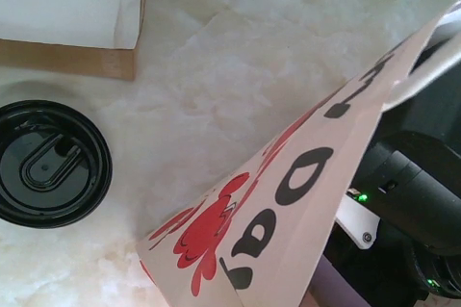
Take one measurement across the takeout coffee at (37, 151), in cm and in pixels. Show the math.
Physical span ≈ 8.9 cm
Edge pixels: (37, 100), (37, 227)
Apparent span = 227 − 100 = 127 px
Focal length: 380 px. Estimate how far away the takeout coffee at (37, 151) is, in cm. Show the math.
Depth = focal length × physical span / apparent span = 380 × 8.9 / 127 = 26.6 cm
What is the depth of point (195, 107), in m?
0.33
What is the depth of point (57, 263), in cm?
29.4
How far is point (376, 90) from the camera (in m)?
0.08
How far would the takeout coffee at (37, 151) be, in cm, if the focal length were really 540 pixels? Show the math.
Depth = focal length × physical span / apparent span = 540 × 8.9 / 127 = 37.8 cm
